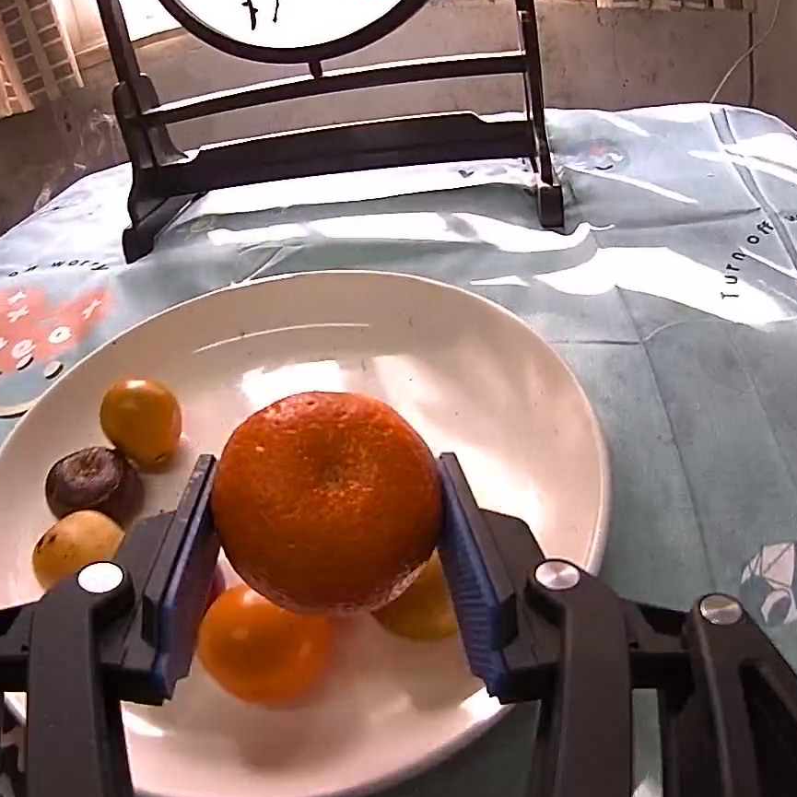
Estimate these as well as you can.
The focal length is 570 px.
Q: which direction does the dark wrinkled fruit located at <90, 479> need to be dragged to reach the white oval plate located at <489, 395>, right or left?
A: Right
Q: The dark wrinkled fruit located at <90, 479> is where the orange located at <326, 496> has to end up. Which way does it move, left or right?
A: Left
Q: Is the orange located at <326, 496> too wide to fit in a gripper that opens to 20 millimetres?
A: Yes
